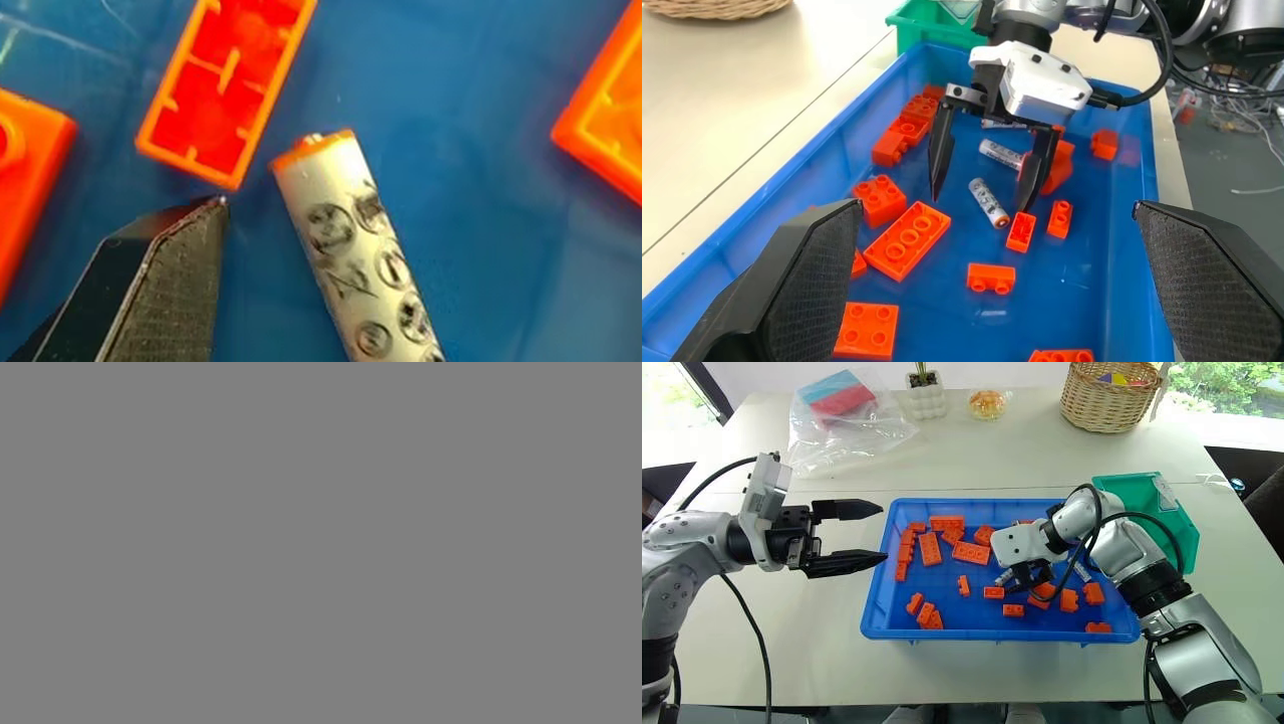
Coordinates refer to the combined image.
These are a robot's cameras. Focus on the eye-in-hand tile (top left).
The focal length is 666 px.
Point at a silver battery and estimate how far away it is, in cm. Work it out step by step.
Pixel: (368, 288)
Endpoints: (328, 306), (410, 273)
Size in pixels = sqrt((410 - 328)^2 + (306 - 273)^2) = 88 px
True size ≈ 1.4 cm
Distance = focal length * true size / size in pixels = 666 * 1.4 / 88 = 10.6 cm
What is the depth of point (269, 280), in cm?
11.3
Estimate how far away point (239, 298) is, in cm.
11.2
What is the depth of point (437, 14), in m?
0.122
